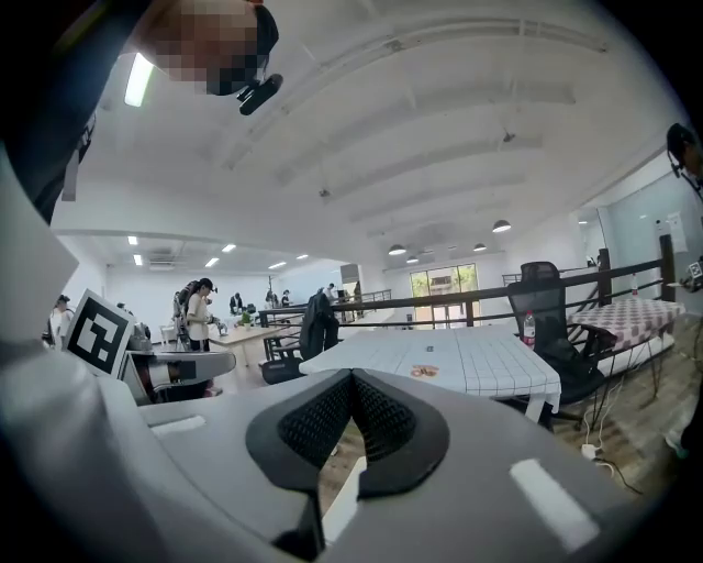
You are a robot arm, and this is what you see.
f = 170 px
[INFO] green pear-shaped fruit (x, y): not in the image
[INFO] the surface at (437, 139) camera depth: 7.1 ft
